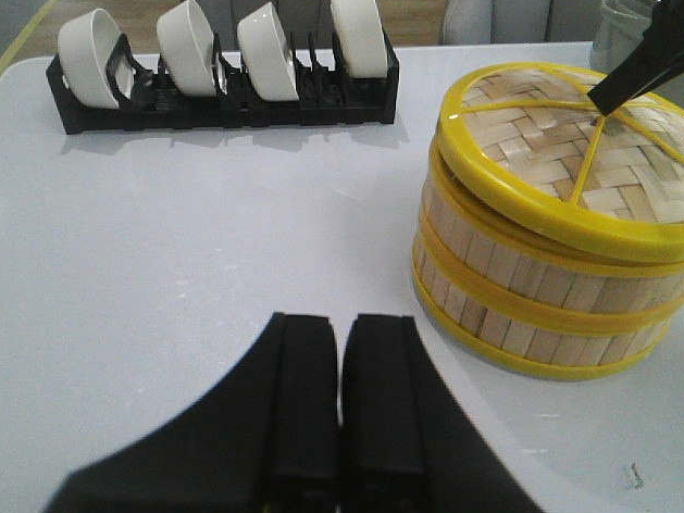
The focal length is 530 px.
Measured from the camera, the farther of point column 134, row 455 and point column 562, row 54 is point column 562, row 54.
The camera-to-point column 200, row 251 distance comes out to 51 cm.
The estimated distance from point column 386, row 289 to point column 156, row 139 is 35 cm.
